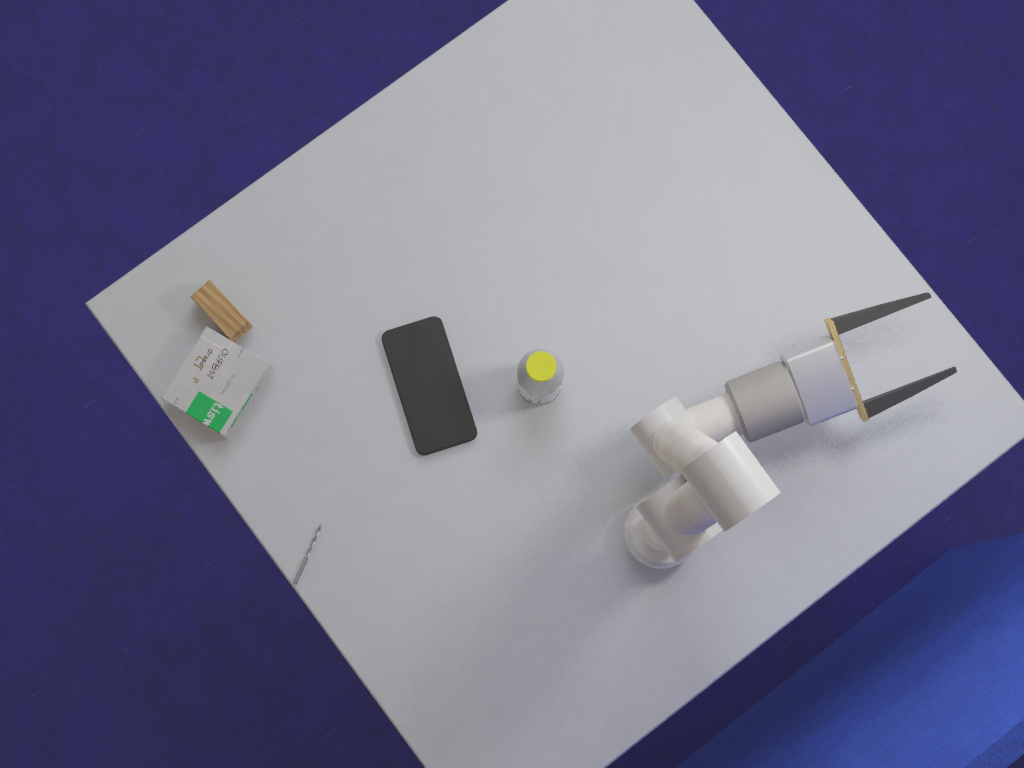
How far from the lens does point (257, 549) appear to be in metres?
2.294

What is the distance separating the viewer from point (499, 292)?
66.31 inches

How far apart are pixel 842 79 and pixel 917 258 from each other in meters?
0.305

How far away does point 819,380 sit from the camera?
5.085 feet

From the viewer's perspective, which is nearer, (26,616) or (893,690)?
(893,690)

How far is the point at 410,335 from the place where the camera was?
166.8 cm

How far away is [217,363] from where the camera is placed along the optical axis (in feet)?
5.386

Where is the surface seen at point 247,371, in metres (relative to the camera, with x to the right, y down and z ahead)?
(-0.279, -0.013, 1.640)

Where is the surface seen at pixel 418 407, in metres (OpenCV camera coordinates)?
(-0.100, 0.025, 1.654)

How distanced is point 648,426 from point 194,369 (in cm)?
48.3

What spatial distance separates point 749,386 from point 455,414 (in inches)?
12.46

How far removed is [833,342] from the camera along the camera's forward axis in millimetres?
1543

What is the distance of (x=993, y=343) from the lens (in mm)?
2350

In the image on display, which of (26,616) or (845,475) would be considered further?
(26,616)

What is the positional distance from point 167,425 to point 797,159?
1.077 m

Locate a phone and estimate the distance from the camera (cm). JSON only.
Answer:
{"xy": [429, 385], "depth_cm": 165.9}

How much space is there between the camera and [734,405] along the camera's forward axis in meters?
1.545

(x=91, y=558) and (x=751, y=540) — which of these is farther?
(x=91, y=558)
